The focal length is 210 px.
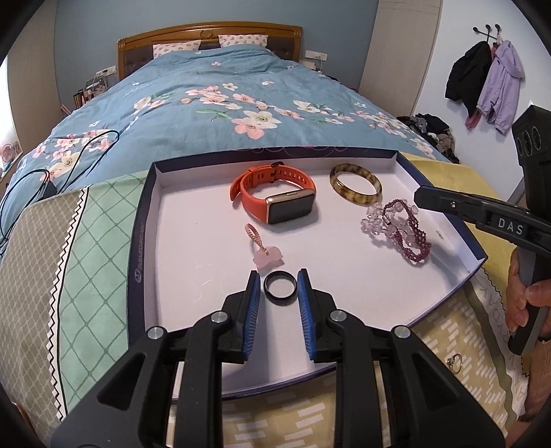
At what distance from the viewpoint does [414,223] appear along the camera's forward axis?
17.3 cm

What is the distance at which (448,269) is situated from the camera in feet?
0.524

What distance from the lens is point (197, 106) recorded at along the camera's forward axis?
0.435 meters

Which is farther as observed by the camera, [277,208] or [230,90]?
[230,90]

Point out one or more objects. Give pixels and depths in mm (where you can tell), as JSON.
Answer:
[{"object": "small gold ring", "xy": [454, 362]}, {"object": "bed", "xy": [207, 103], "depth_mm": 455}, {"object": "pink charm", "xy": [264, 253], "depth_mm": 146}, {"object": "purple beaded bracelet", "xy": [412, 234]}, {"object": "watch", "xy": [276, 196], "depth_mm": 158}, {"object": "black ring", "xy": [280, 286]}]

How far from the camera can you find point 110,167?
298 mm

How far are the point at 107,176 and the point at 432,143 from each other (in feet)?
5.724

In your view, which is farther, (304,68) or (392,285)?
(304,68)

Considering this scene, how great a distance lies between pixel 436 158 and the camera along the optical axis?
56.4 centimetres

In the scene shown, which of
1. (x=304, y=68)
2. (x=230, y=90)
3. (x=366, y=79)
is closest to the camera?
(x=230, y=90)

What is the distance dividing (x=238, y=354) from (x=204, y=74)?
3.814 ft

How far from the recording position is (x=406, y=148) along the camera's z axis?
1.796 feet

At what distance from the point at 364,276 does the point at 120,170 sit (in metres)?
0.398

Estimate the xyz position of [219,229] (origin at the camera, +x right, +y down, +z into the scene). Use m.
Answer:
(-0.044, 0.004, 0.163)

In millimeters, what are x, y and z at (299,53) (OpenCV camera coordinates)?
(242, -1770, 1672)

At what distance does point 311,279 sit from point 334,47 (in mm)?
2539

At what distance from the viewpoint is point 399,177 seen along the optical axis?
0.824 ft

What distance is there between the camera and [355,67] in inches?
73.32
